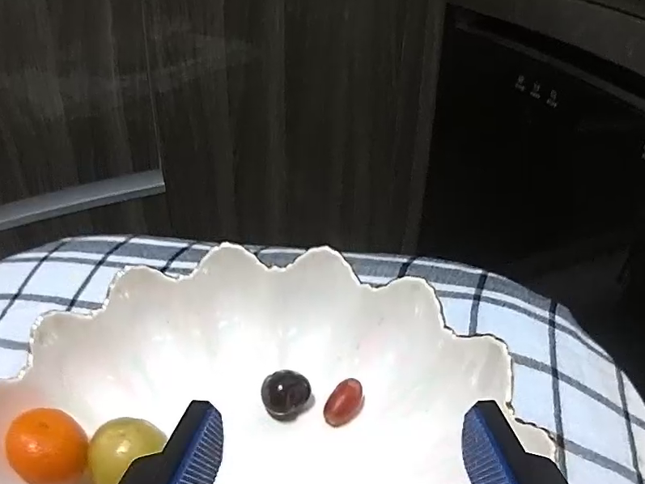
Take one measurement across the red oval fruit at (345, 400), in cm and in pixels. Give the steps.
True size ≈ 3.0 cm
Edge pixels: (330, 424), (359, 381)
Size in the image = √((359 - 330)² + (424 - 381)²) = 52 px
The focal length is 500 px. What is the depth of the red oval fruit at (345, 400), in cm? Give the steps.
Depth = focal length × true size / size in the image = 500 × 3.0 / 52 = 28.8 cm
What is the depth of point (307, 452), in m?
0.271
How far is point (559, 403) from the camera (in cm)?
29.7
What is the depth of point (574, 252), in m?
0.528
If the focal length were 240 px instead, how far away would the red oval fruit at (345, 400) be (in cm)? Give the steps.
Depth = focal length × true size / size in the image = 240 × 3.0 / 52 = 13.8 cm
